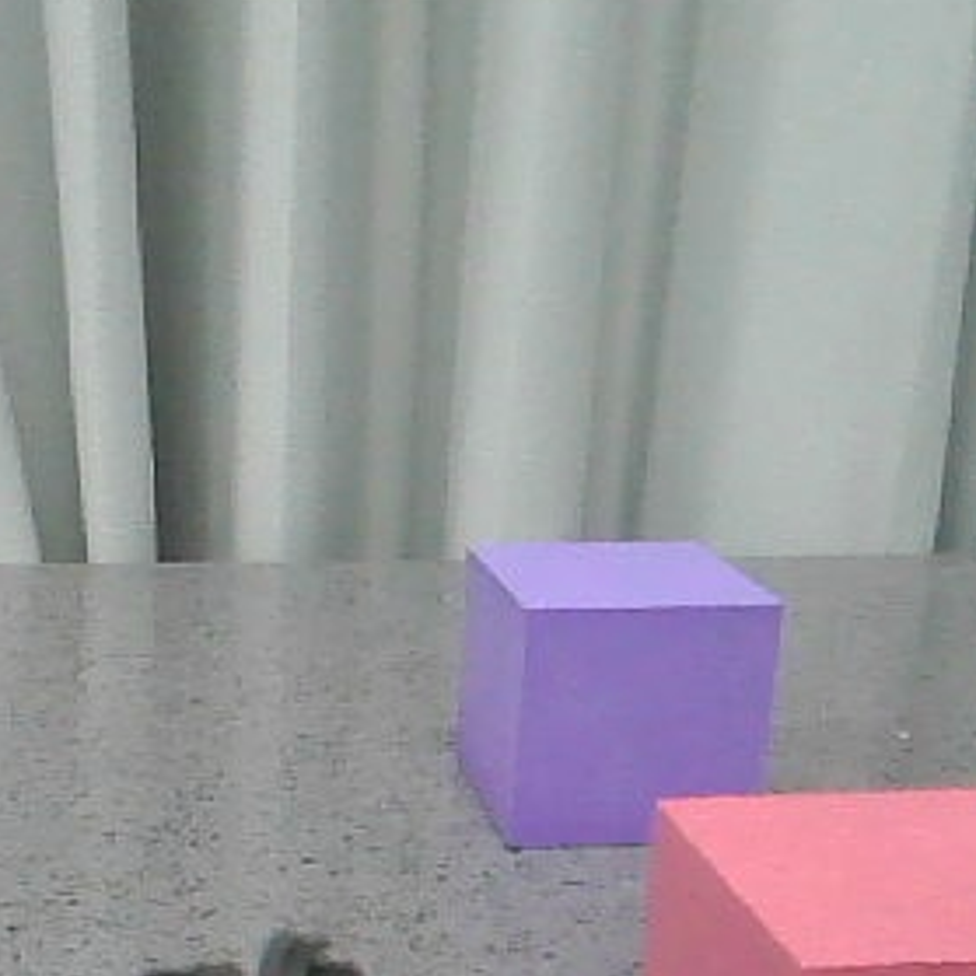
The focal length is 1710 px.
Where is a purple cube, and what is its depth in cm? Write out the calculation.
Location: (617, 680)
Endpoints: (463, 694), (771, 694)
Apparent size = 771 − 463 = 308 px
Real size ≈ 7.7 cm
Depth = focal length × real size ÷ apparent size = 1710 × 7.7 ÷ 308 = 42.8 cm
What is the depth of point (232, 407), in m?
0.664
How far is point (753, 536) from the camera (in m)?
0.683
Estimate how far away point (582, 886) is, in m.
0.386
